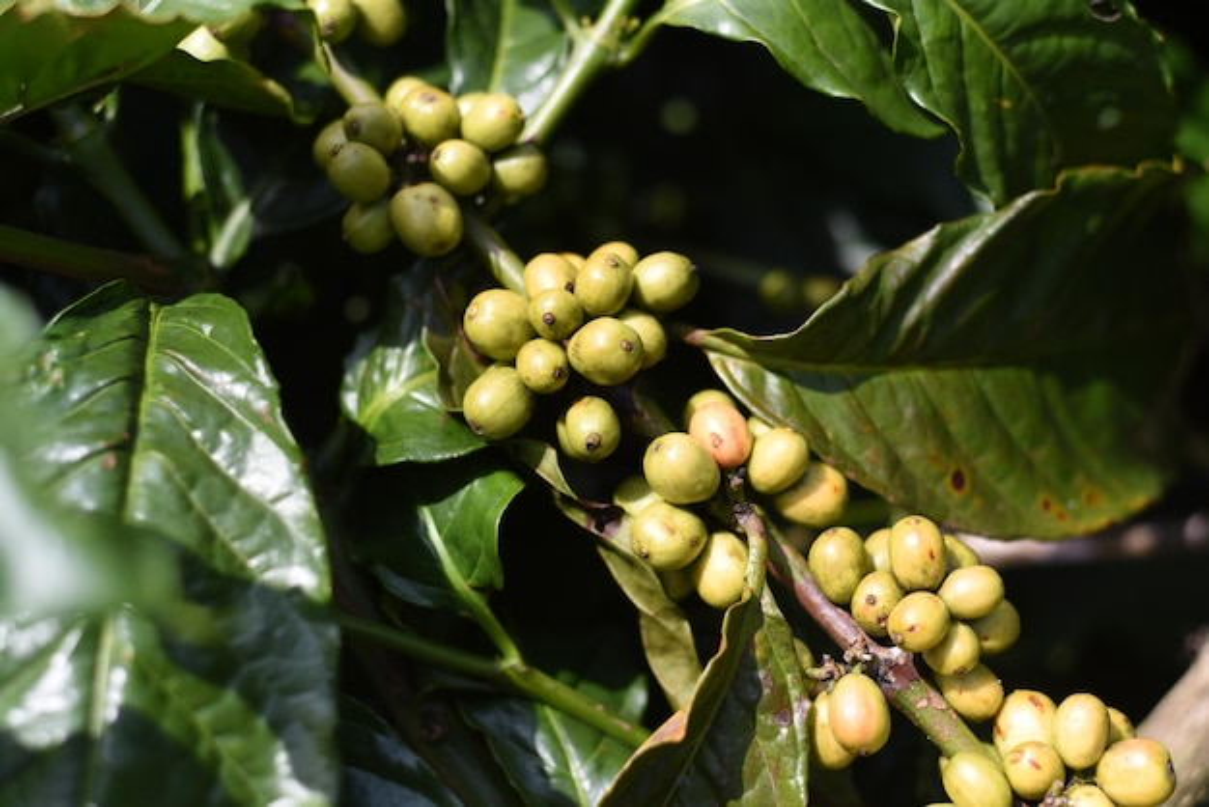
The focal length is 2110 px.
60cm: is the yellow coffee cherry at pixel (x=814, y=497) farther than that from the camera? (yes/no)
No
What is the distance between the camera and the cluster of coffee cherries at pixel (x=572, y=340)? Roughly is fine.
Roughly 36cm
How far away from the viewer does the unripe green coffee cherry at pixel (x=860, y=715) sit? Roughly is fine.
Roughly 34cm
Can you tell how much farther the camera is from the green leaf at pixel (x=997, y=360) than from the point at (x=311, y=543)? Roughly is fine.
Roughly 9cm
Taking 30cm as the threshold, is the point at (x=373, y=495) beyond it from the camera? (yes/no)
Yes
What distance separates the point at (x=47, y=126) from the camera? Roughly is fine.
Roughly 41cm
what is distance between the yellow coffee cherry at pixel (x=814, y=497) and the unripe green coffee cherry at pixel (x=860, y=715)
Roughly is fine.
Roughly 5cm
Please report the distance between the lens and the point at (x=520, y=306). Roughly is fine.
Roughly 37cm
